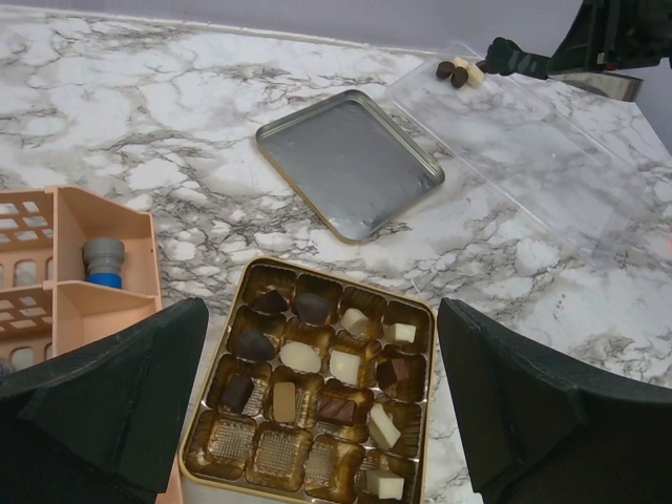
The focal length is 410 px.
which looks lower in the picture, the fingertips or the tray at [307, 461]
The tray at [307, 461]

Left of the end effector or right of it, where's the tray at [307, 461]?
Left

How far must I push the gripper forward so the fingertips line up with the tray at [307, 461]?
Approximately 5 millimeters

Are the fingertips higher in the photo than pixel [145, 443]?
Yes

